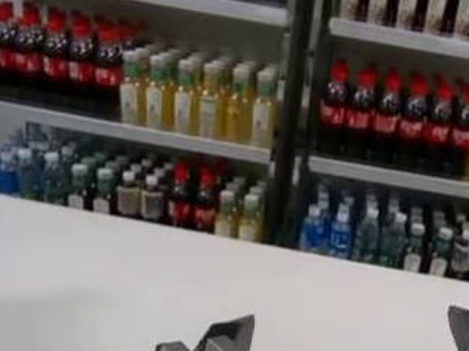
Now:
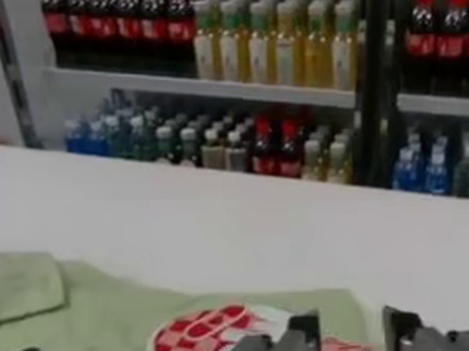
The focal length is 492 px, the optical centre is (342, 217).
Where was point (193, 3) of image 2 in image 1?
[122, 52]
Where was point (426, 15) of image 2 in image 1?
[339, 90]
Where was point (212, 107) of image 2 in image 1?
[132, 149]
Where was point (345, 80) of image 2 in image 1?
[263, 139]
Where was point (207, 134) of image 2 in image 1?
[125, 175]
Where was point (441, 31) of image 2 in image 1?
[351, 106]
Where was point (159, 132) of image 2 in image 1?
[74, 169]
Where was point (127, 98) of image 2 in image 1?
[43, 131]
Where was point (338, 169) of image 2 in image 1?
[250, 219]
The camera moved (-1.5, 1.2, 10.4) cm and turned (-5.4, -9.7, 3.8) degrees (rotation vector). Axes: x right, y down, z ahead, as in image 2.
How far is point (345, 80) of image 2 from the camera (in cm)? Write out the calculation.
Same point in image 1: (263, 139)
Lens distortion: small
With the camera's turn undone = (263, 139) rotated by (5.4, 9.7, -3.8) degrees = (340, 95)
Shift in y = 95 - 80 = 15 px
Pixels from centre = 95 - 217 = -122 px
Depth = (focal length · move down - pixels from centre · move ahead) / shift = (492 · 1.2 - (-122) · 10.4) / 15 = (590.4 - (-1268.8)) / 15 = 1859.2 / 15 = 123.9 cm
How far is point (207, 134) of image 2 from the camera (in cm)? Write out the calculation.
Same point in image 1: (125, 175)
Lens distortion: small
With the camera's turn undone = (125, 175) rotated by (5.4, 9.7, -3.8) degrees = (213, 143)
Shift in y = 143 - 134 = 9 px, too small to triangulate
Depth ≈ 137.9 cm
